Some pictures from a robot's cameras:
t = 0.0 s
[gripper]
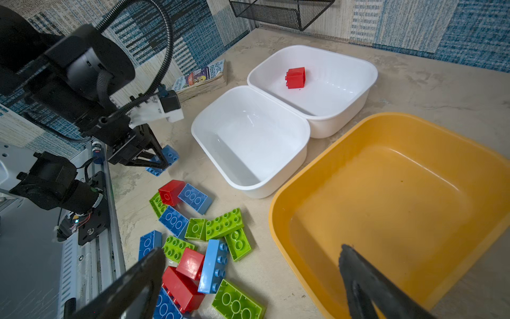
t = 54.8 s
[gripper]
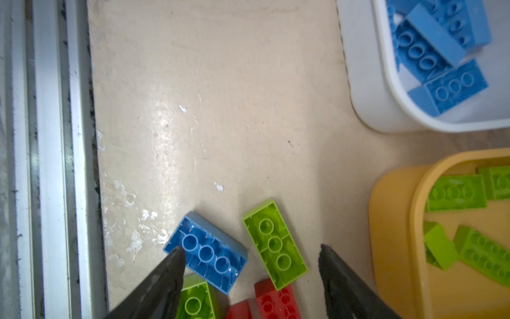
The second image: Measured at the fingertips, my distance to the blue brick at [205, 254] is 7.6 cm.
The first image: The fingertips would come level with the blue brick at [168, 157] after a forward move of 27.5 cm.
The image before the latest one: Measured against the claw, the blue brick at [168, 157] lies left.
